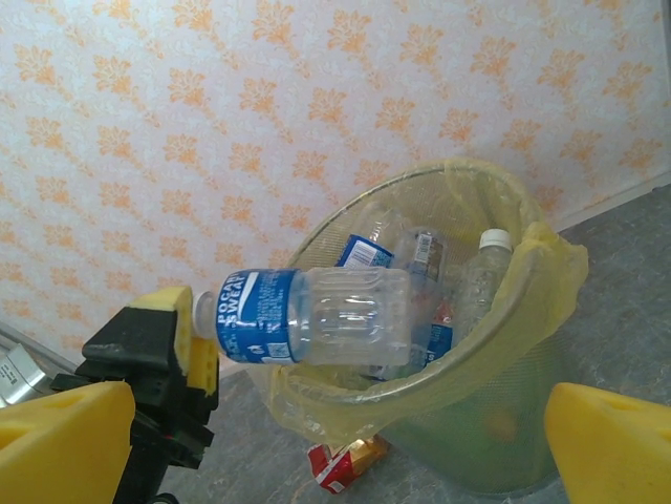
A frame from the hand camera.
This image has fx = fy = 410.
(1) can u tell if the yellow bag liner near [556, 263] is left or right of gripper
Solution: Right, I think.
(2) Does the red-orange labelled bottle near [445, 313] lie closer than 17 centimeters to the tips of the claw?
Solution: no
